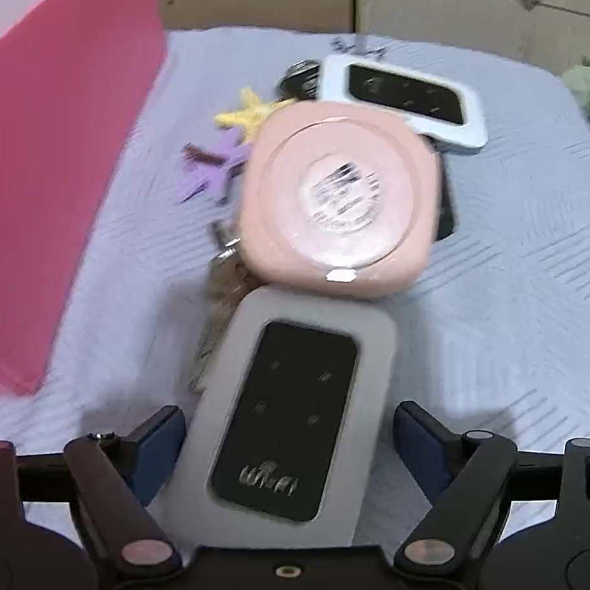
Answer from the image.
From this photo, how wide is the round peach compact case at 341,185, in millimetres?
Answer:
Just about 69 mm.
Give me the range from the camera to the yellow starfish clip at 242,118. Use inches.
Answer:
Estimated at 9.8 in.
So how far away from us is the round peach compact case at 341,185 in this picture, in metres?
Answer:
It's about 0.161 m away.
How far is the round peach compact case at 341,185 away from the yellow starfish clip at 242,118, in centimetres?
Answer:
Around 11.6 cm.
